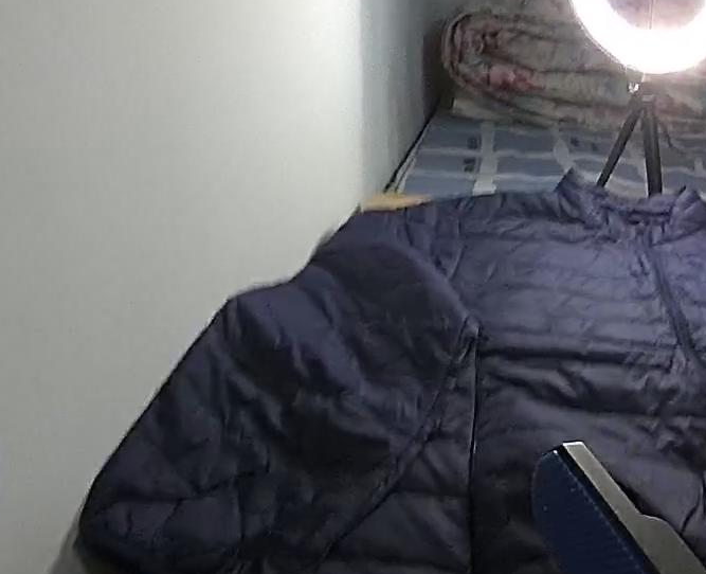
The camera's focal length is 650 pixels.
Range to the spot at column 373, row 485?
Answer: 39.8 centimetres.
Depth reading at the spot at column 60, row 181?
Answer: 28.8 centimetres.
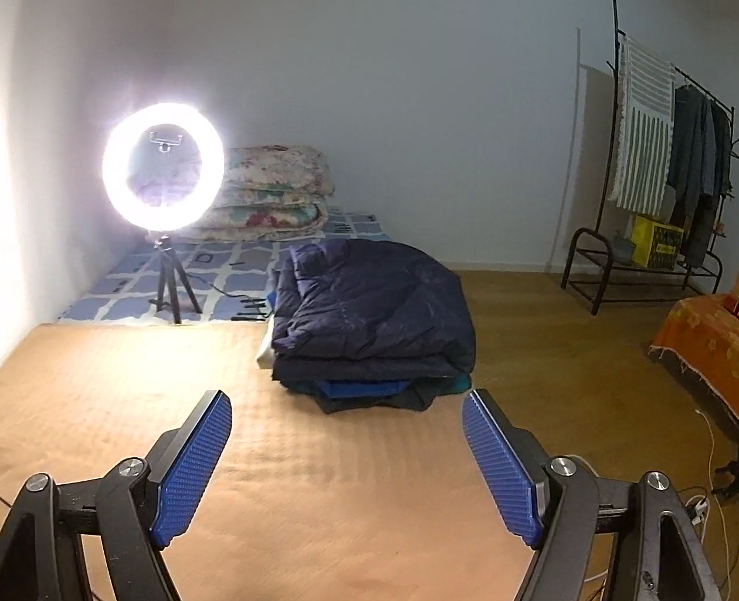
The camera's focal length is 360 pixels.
Range to the spot at column 305, row 94?
Answer: 152.1 centimetres.
Depth reading at the spot at column 168, row 522?
Answer: 6.3 centimetres.
